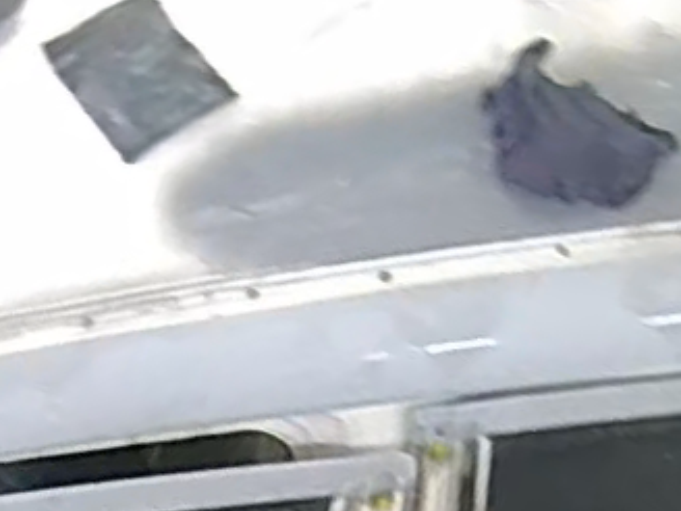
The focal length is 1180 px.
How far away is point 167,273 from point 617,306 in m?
0.277

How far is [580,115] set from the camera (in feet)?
2.489

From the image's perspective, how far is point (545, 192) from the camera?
0.755m

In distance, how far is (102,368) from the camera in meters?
0.715

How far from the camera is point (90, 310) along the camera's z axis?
28.46 inches

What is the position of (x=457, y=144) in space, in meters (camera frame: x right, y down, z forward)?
(0.075, -0.073, 0.790)

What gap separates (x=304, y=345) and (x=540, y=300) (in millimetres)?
146

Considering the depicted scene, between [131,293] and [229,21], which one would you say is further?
[229,21]

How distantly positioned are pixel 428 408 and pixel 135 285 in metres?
0.196

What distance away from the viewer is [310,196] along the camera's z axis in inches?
30.48

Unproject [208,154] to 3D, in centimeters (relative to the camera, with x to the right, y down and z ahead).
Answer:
(-8.7, -6.6, 76.9)

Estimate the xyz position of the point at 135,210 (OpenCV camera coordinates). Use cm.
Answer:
(-13.1, -2.8, 74.7)

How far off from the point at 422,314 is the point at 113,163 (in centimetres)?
22.0

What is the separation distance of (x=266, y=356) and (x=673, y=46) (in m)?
0.356

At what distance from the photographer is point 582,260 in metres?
0.764

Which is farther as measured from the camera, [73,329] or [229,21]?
[229,21]

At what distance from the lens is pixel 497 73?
2.665 feet

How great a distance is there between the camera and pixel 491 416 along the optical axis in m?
0.752

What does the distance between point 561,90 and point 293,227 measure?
18.6 centimetres

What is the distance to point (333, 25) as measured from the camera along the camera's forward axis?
0.817 m
